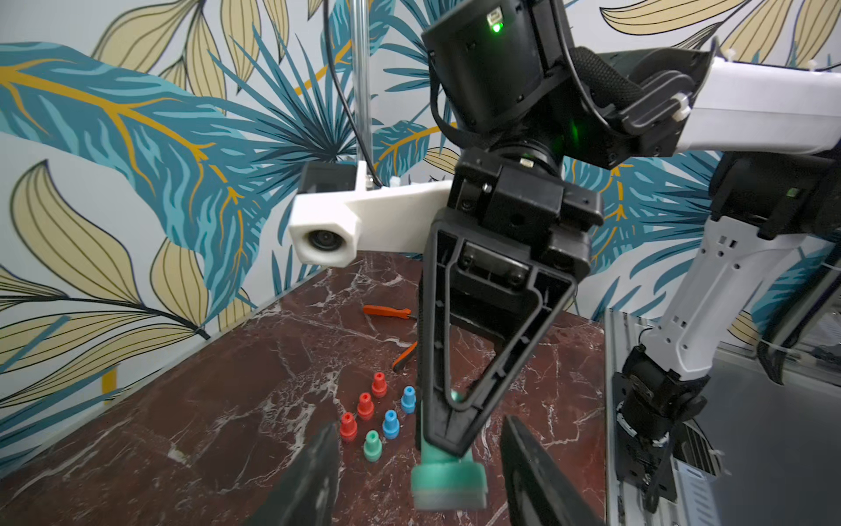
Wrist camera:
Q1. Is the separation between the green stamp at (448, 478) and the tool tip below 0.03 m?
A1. yes

